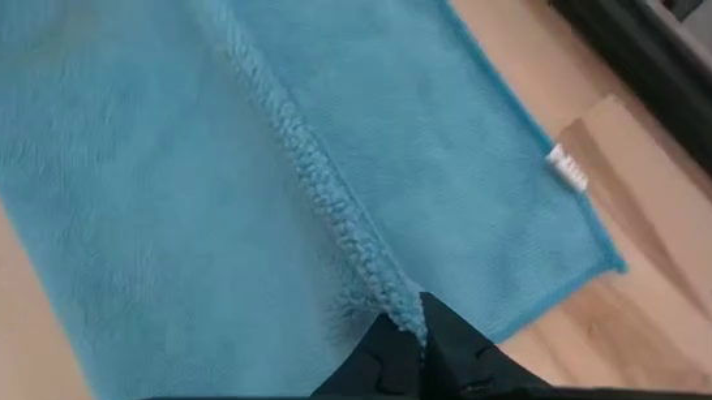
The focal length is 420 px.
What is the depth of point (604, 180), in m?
0.189
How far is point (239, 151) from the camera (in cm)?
17.8
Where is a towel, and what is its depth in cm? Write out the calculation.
Location: (265, 164)
Endpoints: (4, 205), (590, 205)
Size in the image = 590 - 4 = 586 px
True size: about 24.8 cm
Depth = focal length * true size / size in the image = 420 * 24.8 / 586 = 17.8 cm
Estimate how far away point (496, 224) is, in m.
0.183
